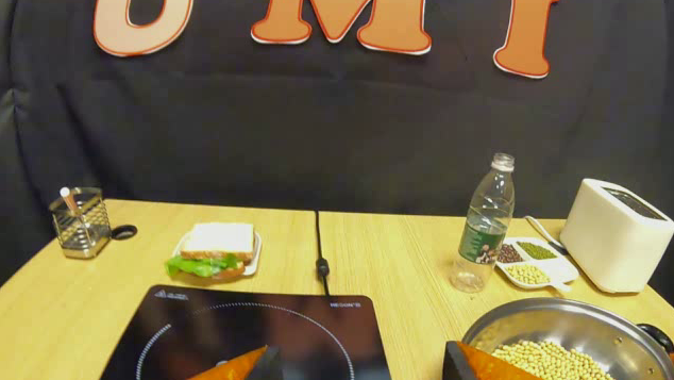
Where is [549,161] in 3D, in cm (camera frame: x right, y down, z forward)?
(55.4, -9.1, 76.5)

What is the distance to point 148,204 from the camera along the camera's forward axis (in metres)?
0.688

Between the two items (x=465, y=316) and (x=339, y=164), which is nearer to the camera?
(x=465, y=316)

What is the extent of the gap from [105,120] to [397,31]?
719 mm

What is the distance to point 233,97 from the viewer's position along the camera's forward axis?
678 mm

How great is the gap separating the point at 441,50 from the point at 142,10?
681 millimetres

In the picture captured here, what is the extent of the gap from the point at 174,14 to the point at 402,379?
83.8 centimetres

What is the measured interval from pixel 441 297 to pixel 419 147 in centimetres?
40.9

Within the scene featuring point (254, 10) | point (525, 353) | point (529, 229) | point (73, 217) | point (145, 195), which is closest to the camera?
point (525, 353)

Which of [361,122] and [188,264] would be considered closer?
[188,264]

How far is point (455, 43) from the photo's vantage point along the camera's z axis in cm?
64.0

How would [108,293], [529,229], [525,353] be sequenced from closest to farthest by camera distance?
[525,353]
[108,293]
[529,229]

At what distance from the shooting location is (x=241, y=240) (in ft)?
1.647

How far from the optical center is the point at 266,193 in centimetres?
77.1

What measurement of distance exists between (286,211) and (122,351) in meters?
0.488

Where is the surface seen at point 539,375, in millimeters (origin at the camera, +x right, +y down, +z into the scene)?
(223, 233, 274)

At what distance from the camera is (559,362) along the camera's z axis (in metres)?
0.288

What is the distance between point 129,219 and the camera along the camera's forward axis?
2.022 feet

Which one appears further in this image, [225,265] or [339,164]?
[339,164]

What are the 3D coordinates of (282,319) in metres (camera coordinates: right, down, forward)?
(-0.059, 0.155, 0.332)

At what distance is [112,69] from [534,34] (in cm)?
100.2

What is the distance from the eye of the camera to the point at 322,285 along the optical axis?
46.8 cm

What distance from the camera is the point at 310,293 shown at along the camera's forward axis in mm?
450
